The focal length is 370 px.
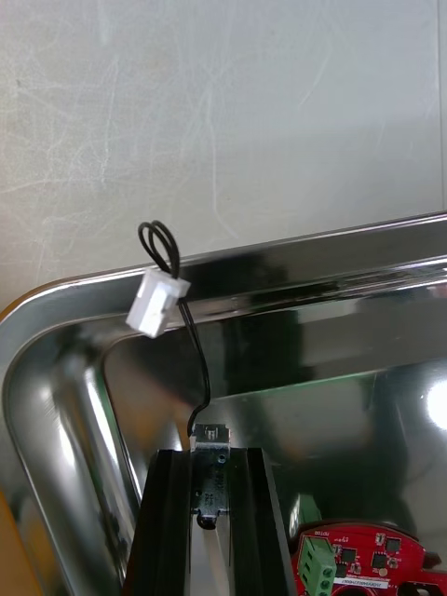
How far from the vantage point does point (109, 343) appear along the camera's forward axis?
5.09 inches

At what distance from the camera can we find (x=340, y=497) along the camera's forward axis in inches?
5.91

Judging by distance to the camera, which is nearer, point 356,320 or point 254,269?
point 254,269

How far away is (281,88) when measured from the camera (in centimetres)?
11.2

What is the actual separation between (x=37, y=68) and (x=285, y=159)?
0.266 ft

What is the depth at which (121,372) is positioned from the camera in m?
0.134

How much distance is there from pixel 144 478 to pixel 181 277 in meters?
0.095

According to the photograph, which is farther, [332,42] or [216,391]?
[216,391]

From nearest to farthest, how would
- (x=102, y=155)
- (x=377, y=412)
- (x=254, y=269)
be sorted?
(x=254, y=269) < (x=102, y=155) < (x=377, y=412)

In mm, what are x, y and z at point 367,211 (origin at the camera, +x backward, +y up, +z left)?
(-122, 26, -51)

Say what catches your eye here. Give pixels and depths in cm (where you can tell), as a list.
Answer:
- metal tray [308, 261]: 9.4 cm
- black cable [196, 345]

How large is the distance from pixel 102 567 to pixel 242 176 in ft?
0.502

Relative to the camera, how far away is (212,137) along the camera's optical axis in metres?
0.115

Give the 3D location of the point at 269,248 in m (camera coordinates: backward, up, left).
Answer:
(-0.093, 0.010, -0.014)

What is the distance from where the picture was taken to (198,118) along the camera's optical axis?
0.114 meters

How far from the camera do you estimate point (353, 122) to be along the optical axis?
115 mm

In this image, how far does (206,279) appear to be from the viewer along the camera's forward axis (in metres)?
0.095
